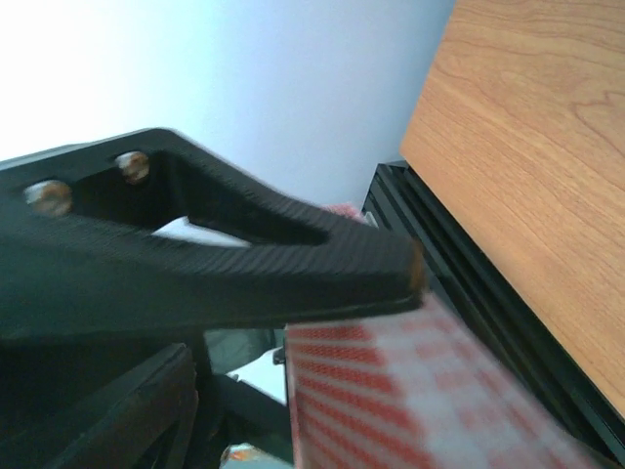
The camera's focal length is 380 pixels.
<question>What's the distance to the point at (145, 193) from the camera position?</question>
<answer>8.8 cm.</answer>
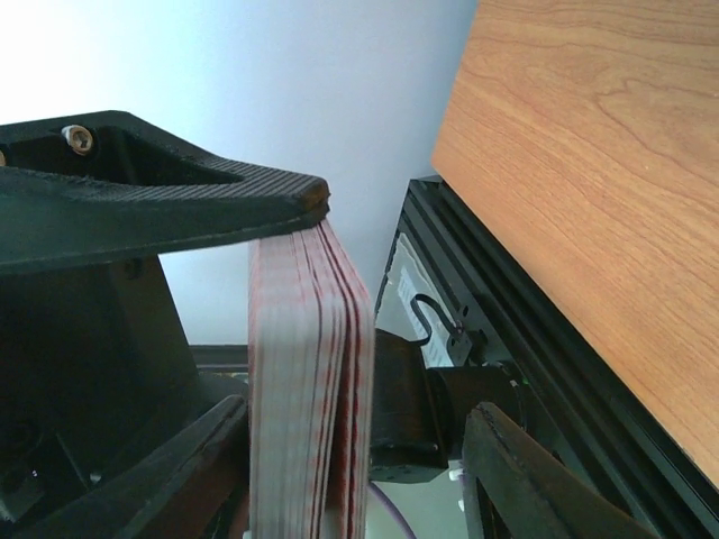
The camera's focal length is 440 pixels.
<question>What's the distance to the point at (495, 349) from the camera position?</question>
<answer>33.6 cm.</answer>
